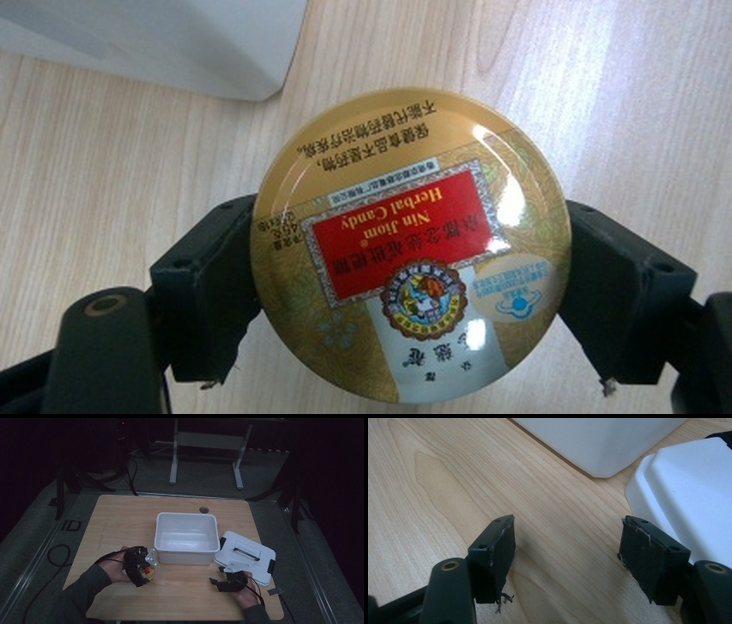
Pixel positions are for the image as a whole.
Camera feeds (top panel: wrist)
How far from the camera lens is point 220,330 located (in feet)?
0.236

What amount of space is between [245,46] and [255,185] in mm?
67

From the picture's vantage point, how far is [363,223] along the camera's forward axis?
3.08 inches

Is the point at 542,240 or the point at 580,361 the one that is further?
the point at 580,361

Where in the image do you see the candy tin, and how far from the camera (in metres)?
[412,247], 0.078 metres

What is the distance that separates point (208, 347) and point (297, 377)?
0.111m

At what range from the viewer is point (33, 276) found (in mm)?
183

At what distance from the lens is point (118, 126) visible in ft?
0.578

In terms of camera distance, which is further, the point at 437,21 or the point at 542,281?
the point at 437,21

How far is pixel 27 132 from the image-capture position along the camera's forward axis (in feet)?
0.597

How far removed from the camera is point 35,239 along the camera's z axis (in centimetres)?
18.2

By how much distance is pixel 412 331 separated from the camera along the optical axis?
0.079 m

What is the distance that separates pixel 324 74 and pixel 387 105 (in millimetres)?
98

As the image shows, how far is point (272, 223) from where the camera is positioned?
0.081 metres

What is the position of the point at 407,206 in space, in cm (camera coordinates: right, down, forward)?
(0.9, 0.0, 7.7)

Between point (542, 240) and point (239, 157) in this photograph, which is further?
point (239, 157)

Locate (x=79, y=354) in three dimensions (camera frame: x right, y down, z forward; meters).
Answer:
(-0.041, 0.021, 0.053)

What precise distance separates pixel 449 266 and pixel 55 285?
20.0cm
